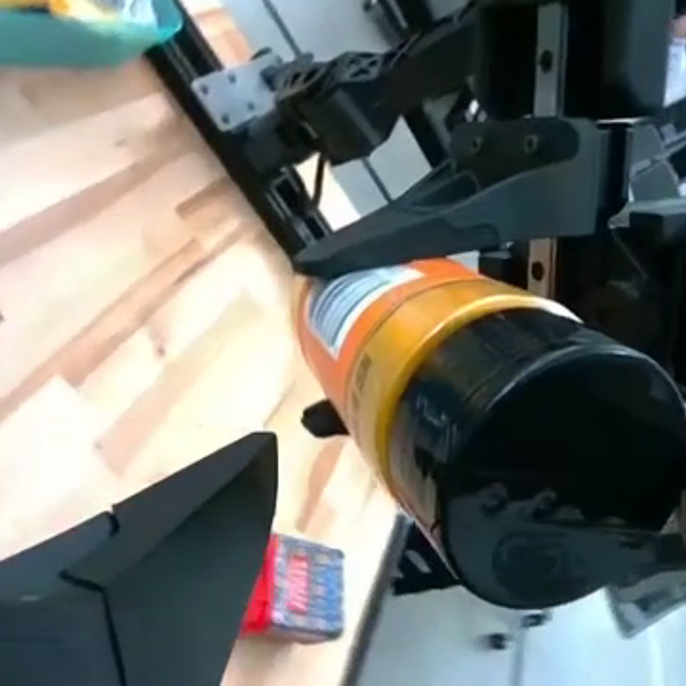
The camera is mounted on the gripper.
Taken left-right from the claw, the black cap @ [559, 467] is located 1 cm to the right.
